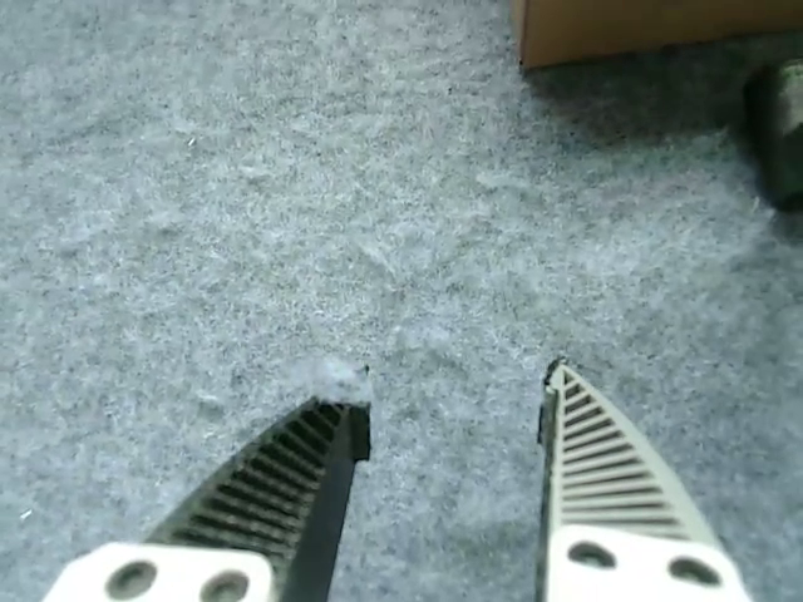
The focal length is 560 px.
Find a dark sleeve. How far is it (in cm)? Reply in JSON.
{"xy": [781, 126], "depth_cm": 14.0}
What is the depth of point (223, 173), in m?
0.18
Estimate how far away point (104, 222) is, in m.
0.18
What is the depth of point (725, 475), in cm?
13.5
